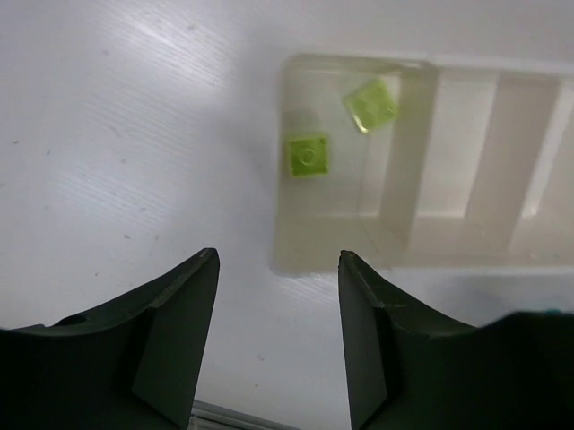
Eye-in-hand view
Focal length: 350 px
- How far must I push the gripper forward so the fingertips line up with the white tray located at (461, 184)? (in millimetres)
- 150 millimetres
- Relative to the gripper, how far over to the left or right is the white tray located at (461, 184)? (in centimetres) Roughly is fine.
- Right: 17 centimetres
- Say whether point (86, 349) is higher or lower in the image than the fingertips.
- Lower
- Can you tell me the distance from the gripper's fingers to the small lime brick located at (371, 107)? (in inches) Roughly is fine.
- 7 inches
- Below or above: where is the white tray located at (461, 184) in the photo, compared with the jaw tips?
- Above
